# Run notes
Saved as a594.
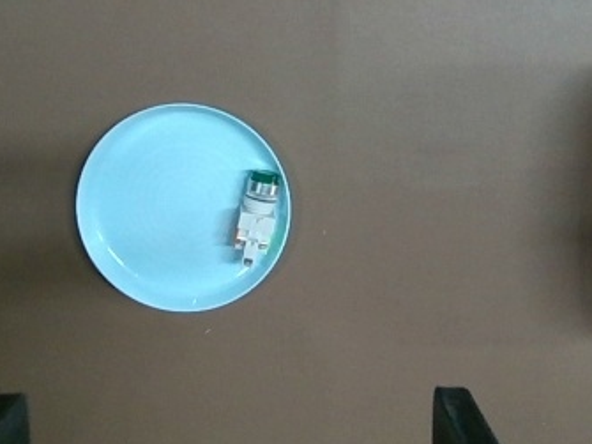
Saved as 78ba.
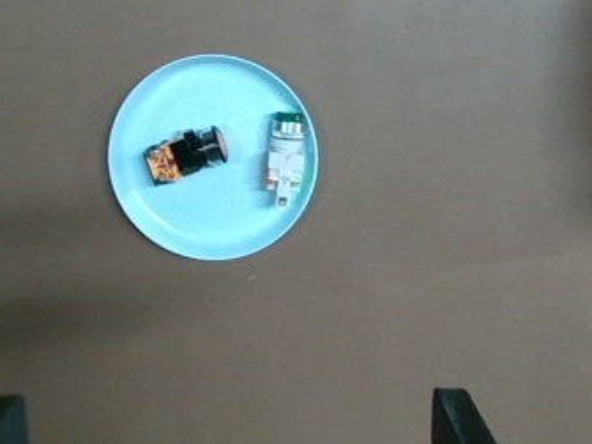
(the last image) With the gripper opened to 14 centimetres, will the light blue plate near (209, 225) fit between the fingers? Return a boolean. False
